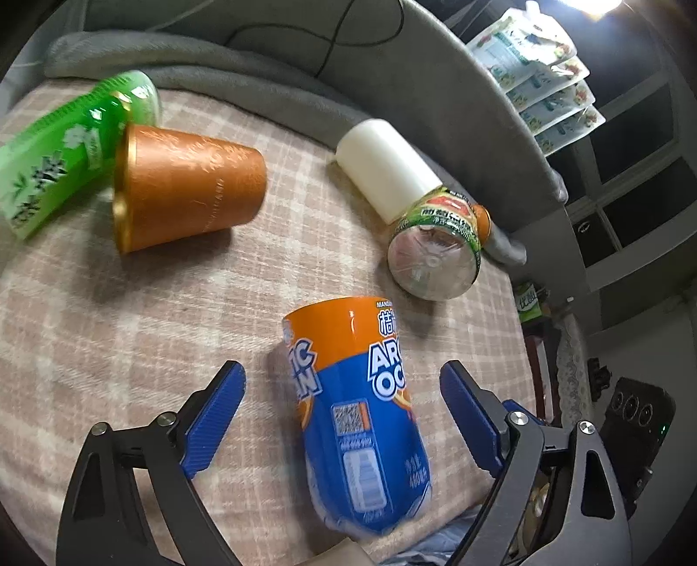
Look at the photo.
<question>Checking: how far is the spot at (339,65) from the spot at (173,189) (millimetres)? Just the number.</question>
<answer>236</answer>
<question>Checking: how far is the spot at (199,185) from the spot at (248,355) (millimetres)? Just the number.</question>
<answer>95</answer>
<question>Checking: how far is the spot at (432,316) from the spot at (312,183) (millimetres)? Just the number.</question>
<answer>176</answer>
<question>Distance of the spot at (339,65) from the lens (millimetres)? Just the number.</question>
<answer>211</answer>
